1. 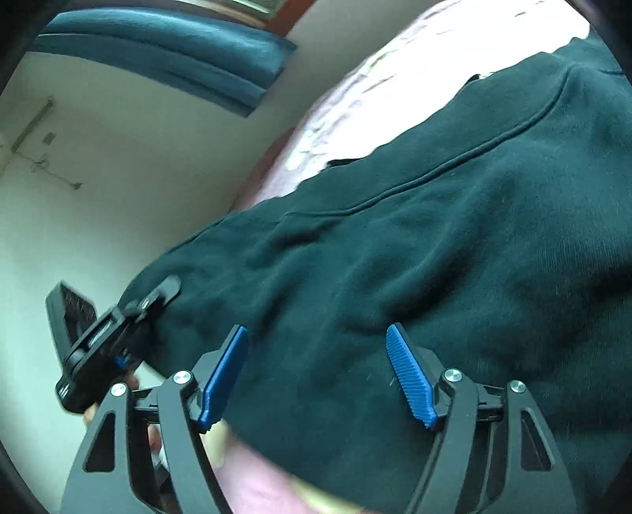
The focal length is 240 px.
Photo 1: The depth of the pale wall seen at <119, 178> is 85.6 centimeters.
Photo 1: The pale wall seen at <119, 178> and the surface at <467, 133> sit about 136.7 centimeters from each other.
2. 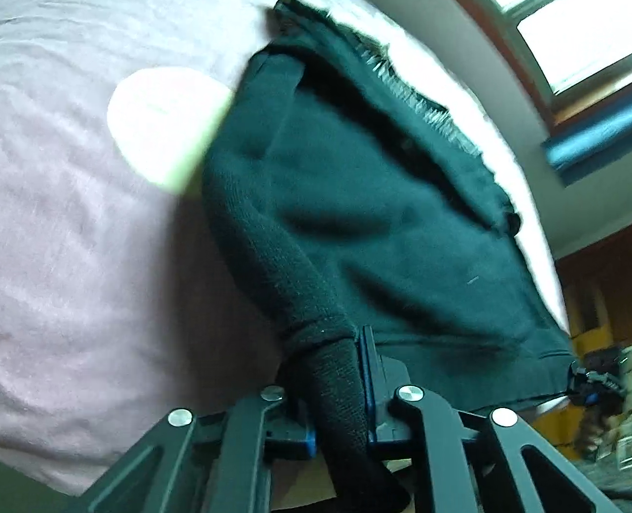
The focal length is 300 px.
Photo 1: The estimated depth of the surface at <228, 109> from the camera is 53.5 centimeters.
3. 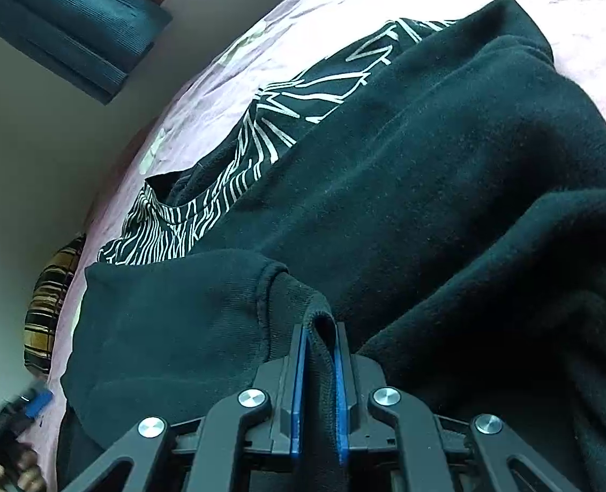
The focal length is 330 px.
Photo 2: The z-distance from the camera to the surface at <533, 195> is 132.3 centimeters.
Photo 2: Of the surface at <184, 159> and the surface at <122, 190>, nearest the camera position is the surface at <122, 190>.
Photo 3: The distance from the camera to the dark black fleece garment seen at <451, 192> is 9.1 centimeters.
